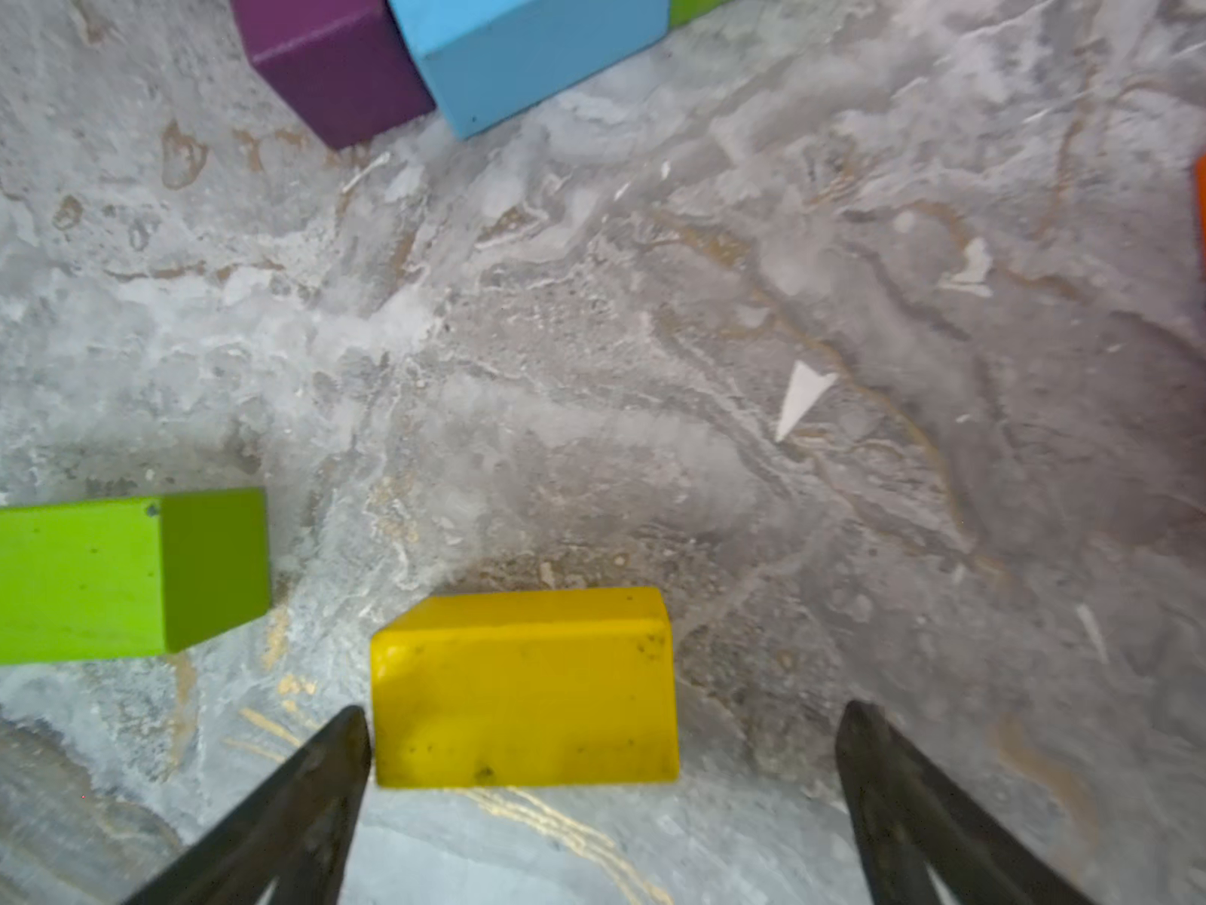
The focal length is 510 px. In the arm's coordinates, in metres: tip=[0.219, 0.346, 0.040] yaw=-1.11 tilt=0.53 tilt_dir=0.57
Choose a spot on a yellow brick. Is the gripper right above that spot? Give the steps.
Yellow brick: pixel (522, 686)
Going straight down, the gripper lands at: (611, 734)
Gap right in the image ≈ -0.016 m
Gap up in the image ≈ 0.010 m
Image right, in the arm's axes = (cos(yaw), sin(yaw)) = (cos(-1.11), sin(-1.11)) = (0.445, -0.896)
Image up, in the arm's axes = (-sin(yaw), cos(yaw)) = (0.896, 0.445)
Move = gap right × image right + gap up × image up = -0.016 × (0.445, -0.896) + 0.010 × (0.896, 0.445) = (0.002, 0.019) m
New position = tip + move = (0.219, 0.346) + (0.002, 0.019) = (0.221, 0.365) m
Length of the move = √(0.002² + 0.019²) = 0.019 m
Lined up (within 0.02 m)? 0.019 < 0.02, so yes
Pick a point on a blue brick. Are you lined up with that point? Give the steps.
Blue brick: pixel (530, 56)
Going straight down, the gripper lands at: (611, 734)
Gap right in the image ≈ -0.019 m
Gap up in the image ≈ 0.132 m
Image right, in the arm's axes = (cos(yaw), sin(yaw)) = (cos(-1.11), sin(-1.11)) = (0.445, -0.896)
Image up, in the arm's axes = (-sin(yaw), cos(yaw)) = (0.896, 0.445)
Move = gap right × image right + gap up × image up = -0.019 × (0.445, -0.896) + 0.132 × (0.896, 0.445) = (0.110, 0.076) m
New position = tip + move = (0.219, 0.346) + (0.110, 0.076) = (0.329, 0.422) m
Length of the move = √(0.110² + 0.076²) = 0.134 m
Lined up (within 0.02 m)? 0.134 ≥ 0.02, so no
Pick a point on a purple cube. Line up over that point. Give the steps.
Purple cube: pixel (337, 71)
Going straight down, the gripper lands at: (611, 734)
Gap right in the image ≈ -0.060 m
Gap up in the image ≈ 0.126 m
Image right, in the arm's axes = (cos(yaw), sin(yaw)) = (cos(-1.11), sin(-1.11)) = (0.445, -0.896)
Image up, in the arm's axes = (-sin(yaw), cos(yaw)) = (0.896, 0.445)
Move = gap right × image right + gap up × image up = -0.060 × (0.445, -0.896) + 0.126 × (0.896, 0.445) = (0.086, 0.110) m
New position = tip + move = (0.219, 0.346) + (0.086, 0.110) = (0.305, 0.456) m
Length of the move = √(0.086² + 0.110²) = 0.140 m
Lined up before the move (within 0.02 m)? 0.140 ≥ 0.02, so no
